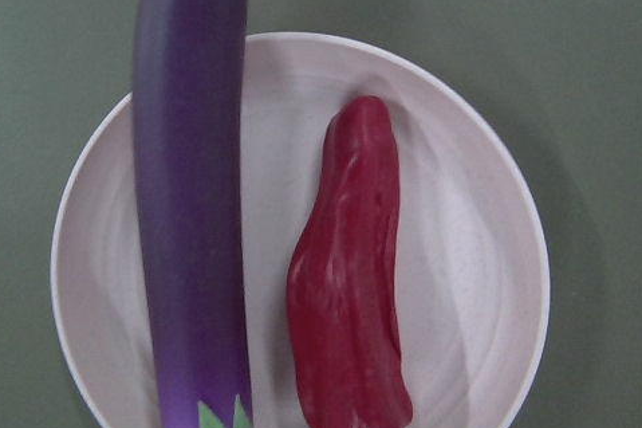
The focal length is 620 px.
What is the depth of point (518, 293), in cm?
24.2
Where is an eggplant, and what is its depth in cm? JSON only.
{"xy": [192, 14], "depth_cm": 21.6}
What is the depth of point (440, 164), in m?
0.254
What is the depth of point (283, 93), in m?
0.263
